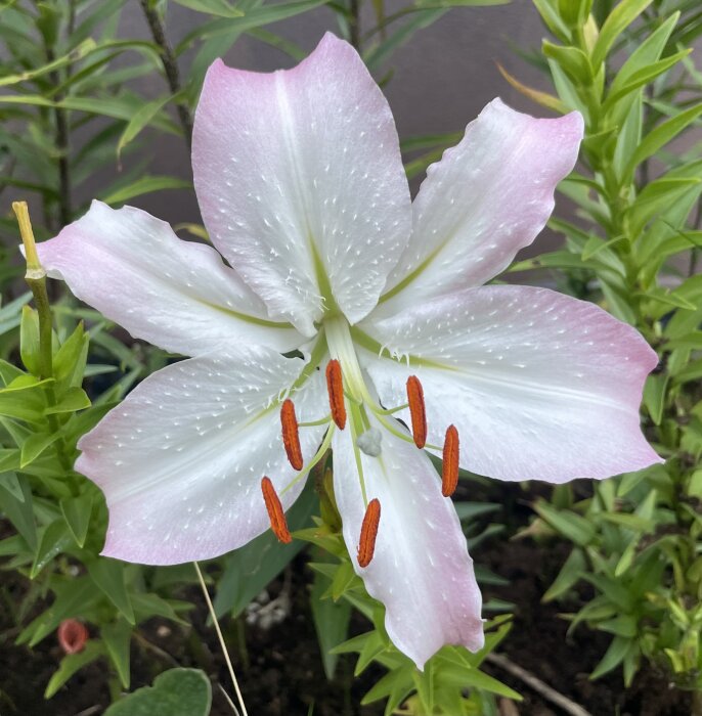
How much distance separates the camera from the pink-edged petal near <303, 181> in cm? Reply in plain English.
The depth is 33.5 centimeters.
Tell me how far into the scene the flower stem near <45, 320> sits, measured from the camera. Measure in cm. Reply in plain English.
33.5 centimeters or so.
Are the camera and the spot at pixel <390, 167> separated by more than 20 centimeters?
yep
